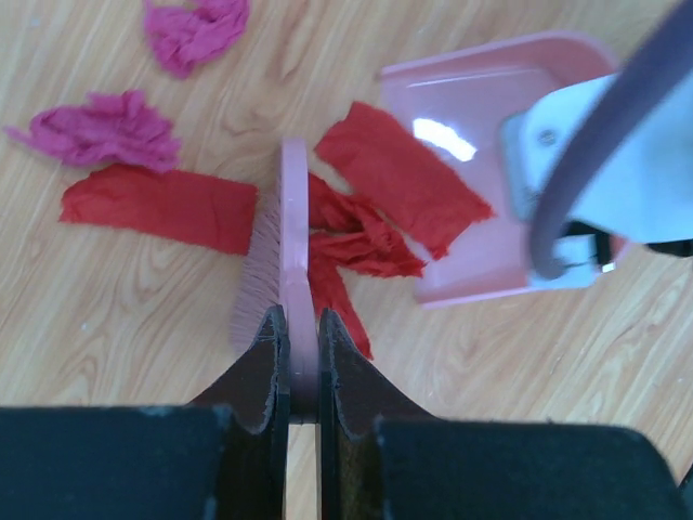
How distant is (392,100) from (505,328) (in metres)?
0.160

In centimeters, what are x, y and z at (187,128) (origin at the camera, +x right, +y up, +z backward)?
(-9.5, 7.9, -27.5)

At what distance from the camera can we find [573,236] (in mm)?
162

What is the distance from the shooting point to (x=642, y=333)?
0.316 metres

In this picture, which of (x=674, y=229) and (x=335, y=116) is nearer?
(x=674, y=229)

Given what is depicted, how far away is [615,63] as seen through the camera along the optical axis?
285 millimetres

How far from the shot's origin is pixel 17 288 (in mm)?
272

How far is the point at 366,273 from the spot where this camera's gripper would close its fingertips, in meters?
0.142

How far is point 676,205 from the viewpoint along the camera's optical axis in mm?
170

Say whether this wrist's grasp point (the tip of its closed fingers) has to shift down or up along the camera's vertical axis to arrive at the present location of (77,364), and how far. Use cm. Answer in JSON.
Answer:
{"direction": "down", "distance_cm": 4.7}

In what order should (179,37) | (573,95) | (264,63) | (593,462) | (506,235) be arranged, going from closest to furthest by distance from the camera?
1. (593,462)
2. (573,95)
3. (179,37)
4. (264,63)
5. (506,235)

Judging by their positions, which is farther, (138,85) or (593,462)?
(138,85)

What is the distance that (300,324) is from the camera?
11.6 centimetres

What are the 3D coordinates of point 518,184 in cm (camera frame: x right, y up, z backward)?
(6.1, 2.7, -17.3)

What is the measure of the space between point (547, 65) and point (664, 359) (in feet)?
0.667

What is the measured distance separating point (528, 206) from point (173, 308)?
0.211 meters

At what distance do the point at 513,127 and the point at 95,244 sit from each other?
24.0cm

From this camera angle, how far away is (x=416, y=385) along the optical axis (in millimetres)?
303

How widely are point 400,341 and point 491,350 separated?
0.059 meters

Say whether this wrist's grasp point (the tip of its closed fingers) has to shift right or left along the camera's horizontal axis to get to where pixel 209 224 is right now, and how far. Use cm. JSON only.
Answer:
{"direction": "left", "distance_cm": 7.0}

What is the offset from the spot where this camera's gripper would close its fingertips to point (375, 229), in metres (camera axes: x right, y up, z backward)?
(0.029, 0.037, -0.129)

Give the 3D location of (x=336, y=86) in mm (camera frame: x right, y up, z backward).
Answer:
(-7, 104, -282)

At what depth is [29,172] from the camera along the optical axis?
0.267 meters

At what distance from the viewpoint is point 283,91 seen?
0.279 m

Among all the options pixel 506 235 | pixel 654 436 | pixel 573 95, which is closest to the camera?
pixel 573 95

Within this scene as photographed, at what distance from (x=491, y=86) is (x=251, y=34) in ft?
0.483

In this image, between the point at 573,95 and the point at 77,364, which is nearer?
the point at 573,95
